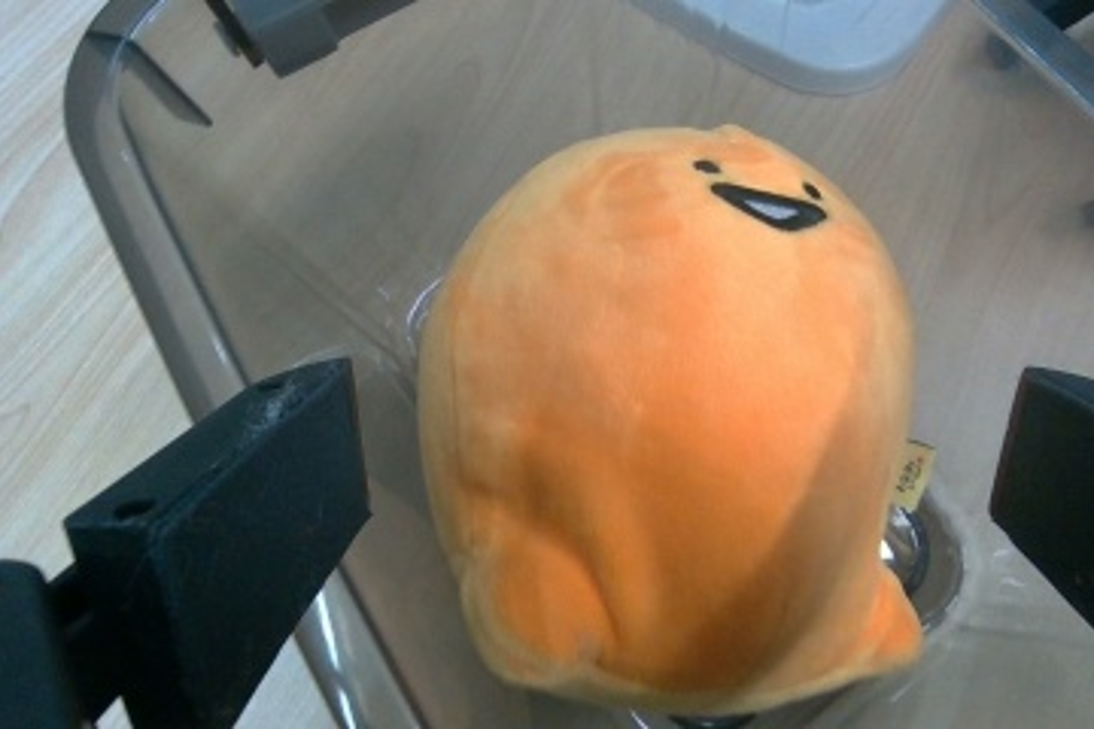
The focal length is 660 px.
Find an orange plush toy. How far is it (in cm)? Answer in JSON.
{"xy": [667, 347], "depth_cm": 12.4}
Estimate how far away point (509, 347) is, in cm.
13.2
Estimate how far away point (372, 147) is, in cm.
27.1
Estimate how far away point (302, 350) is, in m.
0.243
